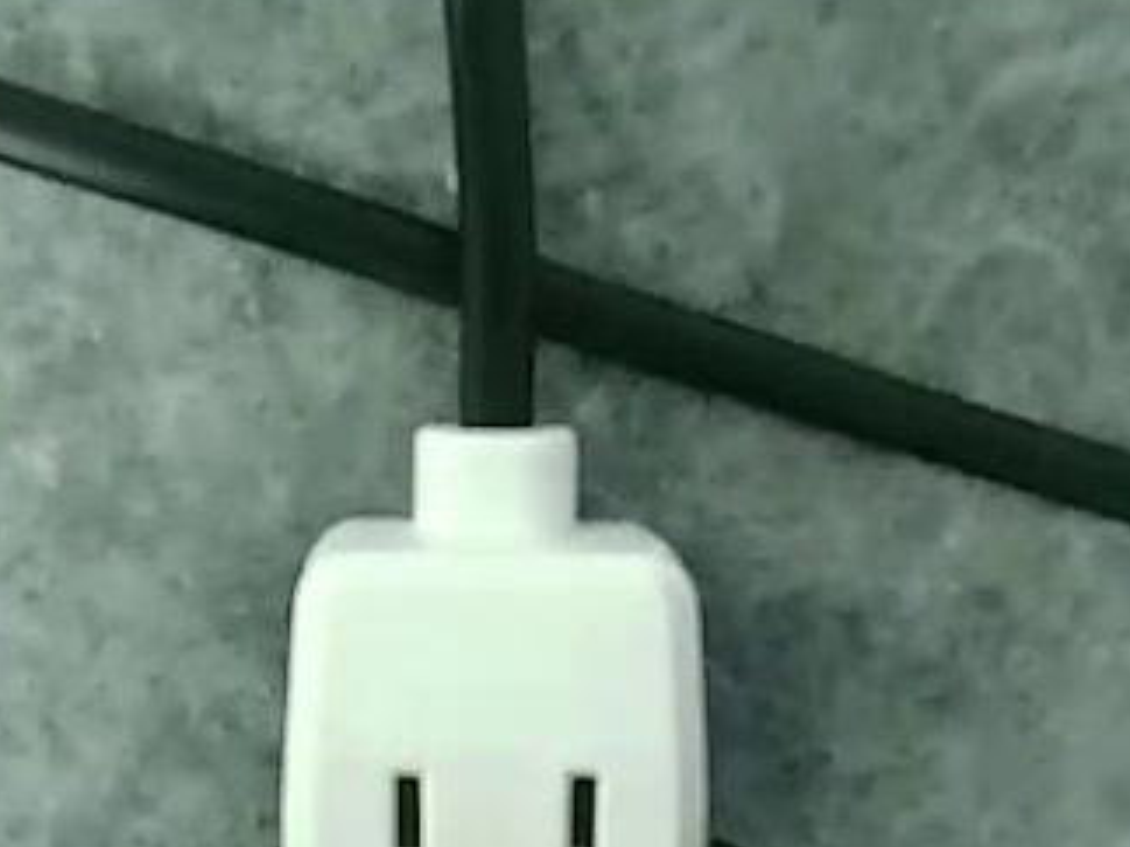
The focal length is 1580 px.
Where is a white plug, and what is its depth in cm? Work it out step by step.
Position in the image: (495, 761)
Opposite edges: (285, 819), (704, 819)
Size in pixels = 704 - 285 = 419 px
Actual size ≈ 2.9 cm
Distance = focal length * actual size / size in pixels = 1580 * 2.9 / 419 = 10.9 cm
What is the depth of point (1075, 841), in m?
0.13
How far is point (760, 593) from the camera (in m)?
0.12
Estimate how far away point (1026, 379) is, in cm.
12.1
